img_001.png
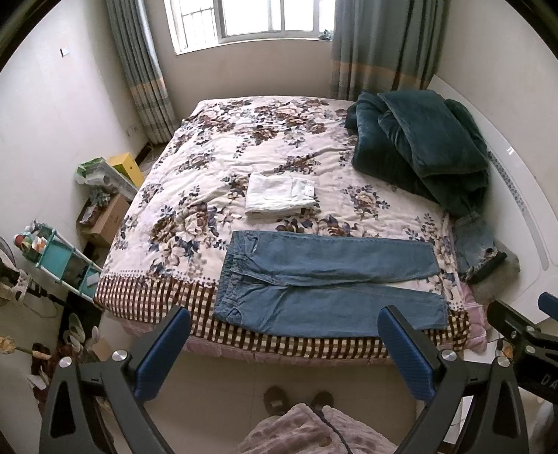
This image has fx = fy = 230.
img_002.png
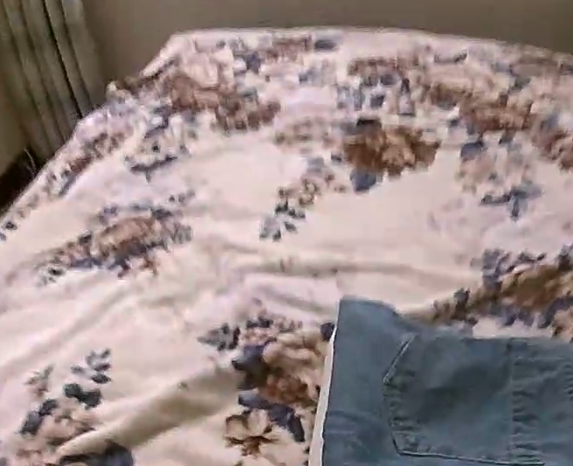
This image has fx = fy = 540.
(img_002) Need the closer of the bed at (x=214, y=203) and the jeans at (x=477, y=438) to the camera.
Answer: The jeans sits closer.
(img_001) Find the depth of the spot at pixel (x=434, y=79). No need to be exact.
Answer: Roughly 60 inches.
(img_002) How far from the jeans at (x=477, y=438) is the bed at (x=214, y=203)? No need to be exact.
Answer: roughly 23 inches
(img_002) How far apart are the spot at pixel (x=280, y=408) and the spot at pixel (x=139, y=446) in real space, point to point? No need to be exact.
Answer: Estimated: 6 inches.
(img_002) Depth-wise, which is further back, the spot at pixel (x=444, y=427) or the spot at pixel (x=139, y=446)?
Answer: Farther: the spot at pixel (x=139, y=446)
